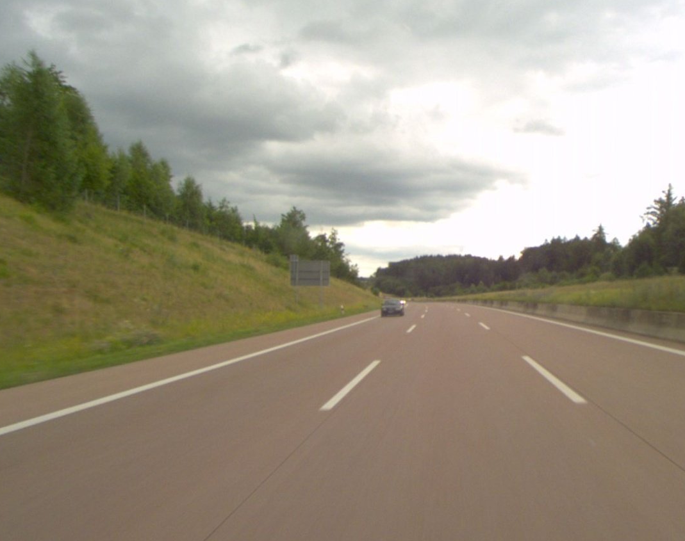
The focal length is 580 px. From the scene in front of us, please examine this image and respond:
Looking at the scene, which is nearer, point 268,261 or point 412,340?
point 412,340

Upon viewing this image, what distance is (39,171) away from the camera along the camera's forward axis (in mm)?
40890

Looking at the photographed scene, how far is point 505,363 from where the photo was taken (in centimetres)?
1288

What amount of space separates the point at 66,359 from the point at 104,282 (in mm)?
13861

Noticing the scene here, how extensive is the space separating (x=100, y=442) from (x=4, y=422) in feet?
8.54

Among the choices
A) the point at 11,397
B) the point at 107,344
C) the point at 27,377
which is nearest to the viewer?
the point at 11,397

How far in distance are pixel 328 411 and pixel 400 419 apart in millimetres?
1291

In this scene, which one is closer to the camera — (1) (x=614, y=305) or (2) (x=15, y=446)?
(2) (x=15, y=446)

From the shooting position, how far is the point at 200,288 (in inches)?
1642

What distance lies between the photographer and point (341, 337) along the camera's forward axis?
24.2 metres

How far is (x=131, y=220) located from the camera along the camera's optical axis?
56.5 metres

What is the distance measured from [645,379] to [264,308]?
128 ft

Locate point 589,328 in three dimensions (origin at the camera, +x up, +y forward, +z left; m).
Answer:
(-2.48, 23.45, -10.78)

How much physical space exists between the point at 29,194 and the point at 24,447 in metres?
37.5

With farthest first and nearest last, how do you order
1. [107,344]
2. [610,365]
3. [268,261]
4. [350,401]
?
[268,261] > [107,344] > [610,365] > [350,401]

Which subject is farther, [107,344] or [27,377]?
[107,344]

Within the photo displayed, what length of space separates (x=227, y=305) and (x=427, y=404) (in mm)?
33176

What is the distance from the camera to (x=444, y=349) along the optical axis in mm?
17340

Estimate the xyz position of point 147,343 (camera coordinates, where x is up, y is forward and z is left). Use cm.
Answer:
(-266, 2217, 656)

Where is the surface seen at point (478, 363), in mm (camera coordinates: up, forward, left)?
(-2201, 13214, -3308)

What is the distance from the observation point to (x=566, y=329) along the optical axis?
23042mm

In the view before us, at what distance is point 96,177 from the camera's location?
4710 centimetres

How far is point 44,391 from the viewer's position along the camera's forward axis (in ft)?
41.7
